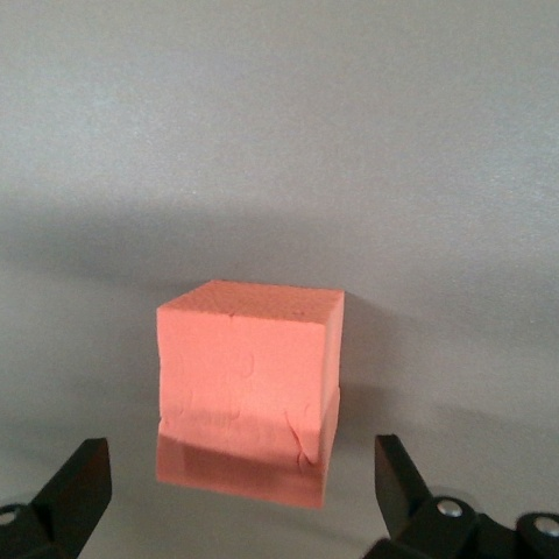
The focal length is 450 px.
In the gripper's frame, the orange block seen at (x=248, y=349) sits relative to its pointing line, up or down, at 40 millimetres up.
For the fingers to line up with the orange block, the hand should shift 3 millimetres to the right.
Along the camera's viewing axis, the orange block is 143 millimetres out.
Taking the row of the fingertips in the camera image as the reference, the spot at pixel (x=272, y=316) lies above it.
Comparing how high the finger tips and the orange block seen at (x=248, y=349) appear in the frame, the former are lower.
